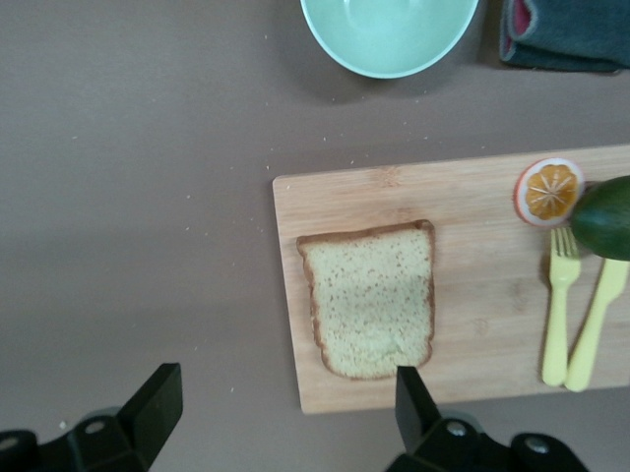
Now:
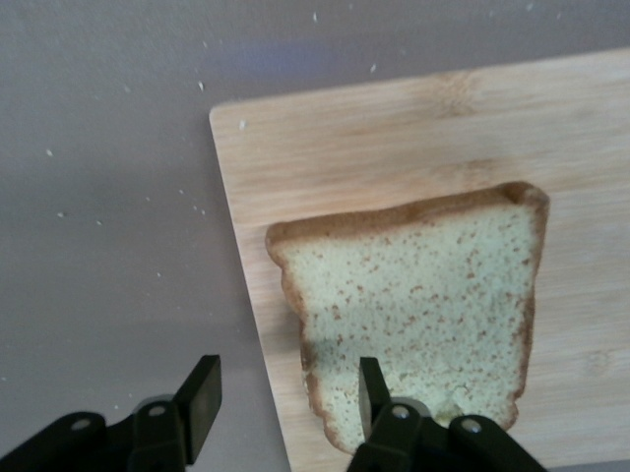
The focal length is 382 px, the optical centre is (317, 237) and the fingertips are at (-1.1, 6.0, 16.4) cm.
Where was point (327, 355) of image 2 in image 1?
[324, 307]
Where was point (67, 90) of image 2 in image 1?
[202, 167]
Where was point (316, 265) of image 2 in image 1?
[321, 256]
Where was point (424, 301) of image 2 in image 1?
[375, 278]
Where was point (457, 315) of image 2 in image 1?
[393, 287]
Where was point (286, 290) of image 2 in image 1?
[305, 269]
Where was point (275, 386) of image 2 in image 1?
[293, 333]
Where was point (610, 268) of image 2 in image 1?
[479, 268]
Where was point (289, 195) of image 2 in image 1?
[309, 222]
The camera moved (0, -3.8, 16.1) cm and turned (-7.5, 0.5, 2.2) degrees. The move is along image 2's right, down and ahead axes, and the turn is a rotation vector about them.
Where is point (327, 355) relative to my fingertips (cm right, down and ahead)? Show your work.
In image 1: (324, 307)
Lens distortion: small
Corrected for the turn = (324, 307) rotated by (7.5, -0.5, -2.2) degrees = (322, 256)
Shift in y = 256 - 355 = -99 px
Pixels from centre = 256 - 237 = 19 px
Depth = (focal length * move down - pixels from centre * move ahead) / shift = (382 * (-3.8) - 19 * 16.1) / (-99) = (-1451.6 - 305.9) / (-99) = -1757.5 / (-99) = 17.8 cm
Right of the camera = (x - centre x) * depth / focal length = (327 - 317) * 17.8 / 382 = 0.5 cm
Down from the camera = (y - centre y) * depth / focal length = (355 - 237) * 17.8 / 382 = 5.5 cm
From the fingertips = (right, down, depth) - fingertips = (0.5, 5.5, 17.8) - (-1.1, 6.0, 16.4) = (1.6, -0.5, 1.4) cm
Between the fingers? maybe
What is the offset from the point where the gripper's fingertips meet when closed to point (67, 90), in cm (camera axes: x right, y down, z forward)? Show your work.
In image 1: (202, 167)
Lens distortion: small
Corrected for the turn = (202, 167) rotated by (7.5, -0.5, -2.2) degrees = (191, 118)
Shift in x = 191 - 67 = 124 px
Pixels from centre = 191 - 317 = -126 px
Depth = (focal length * move right - pixels from centre * move ahead) / shift = (382 * 0 - (-126) * 16.1) / 124 = (0 - (-2028.6)) / 124 = 2028.6 / 124 = 16.4 cm
Right of the camera ≈ -10.9 cm
Down from the camera ≈ -6.4 cm
From the fingertips = (right, down, depth) - fingertips = (-10.9, -6.4, 16.4) - (-1.1, 6.0, 16.4) = (-9.8, -12.4, 0.0) cm
Between the fingers? no
